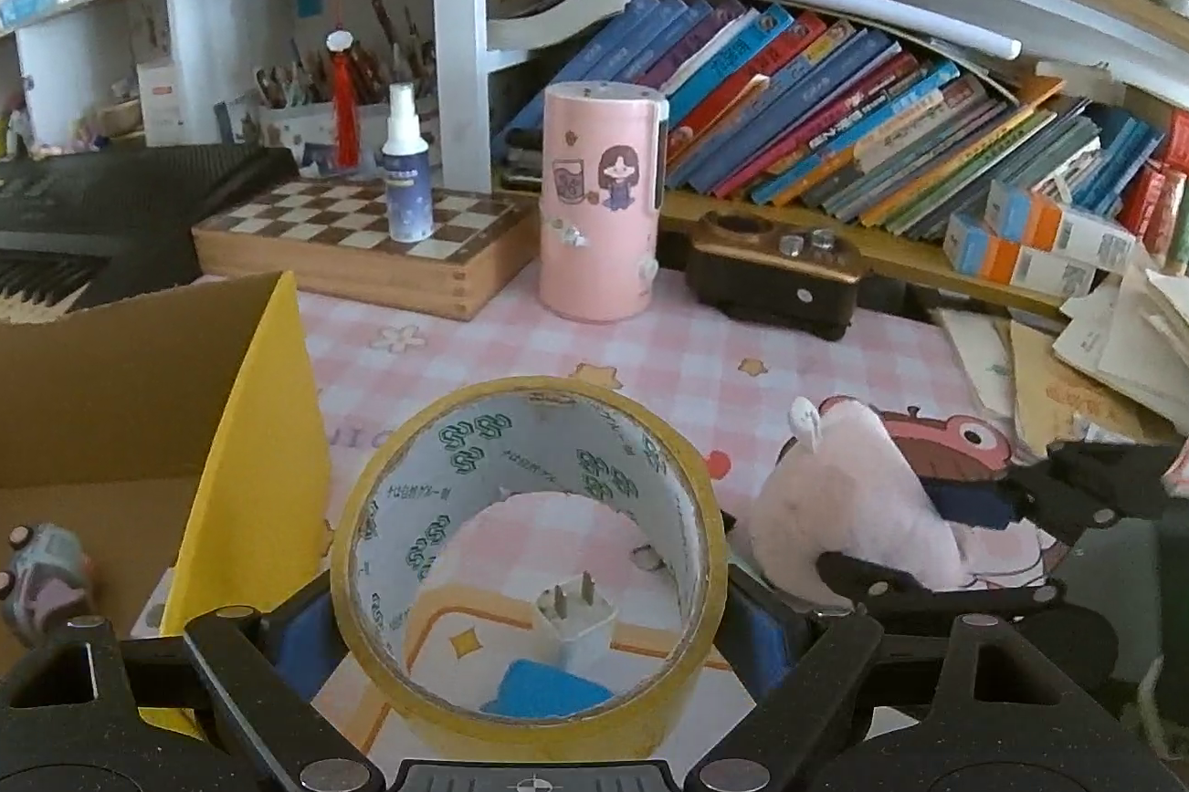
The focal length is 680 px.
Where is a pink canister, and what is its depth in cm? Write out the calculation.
Location: (604, 203)
Opposite edges: (539, 199), (660, 205)
Size in pixels = sqrt((660 - 539)^2 + (205 - 199)^2) = 121 px
True size: about 8.3 cm
Distance = focal length * true size / size in pixels = 680 * 8.3 / 121 = 46.6 cm
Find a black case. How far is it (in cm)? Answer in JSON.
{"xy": [782, 276], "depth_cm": 46.4}
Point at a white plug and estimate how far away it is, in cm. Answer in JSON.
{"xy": [576, 619], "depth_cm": 25.4}
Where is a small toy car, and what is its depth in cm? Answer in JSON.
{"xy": [44, 578], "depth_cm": 23.7}
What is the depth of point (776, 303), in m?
0.475
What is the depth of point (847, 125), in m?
0.518
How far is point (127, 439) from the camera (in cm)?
32.3
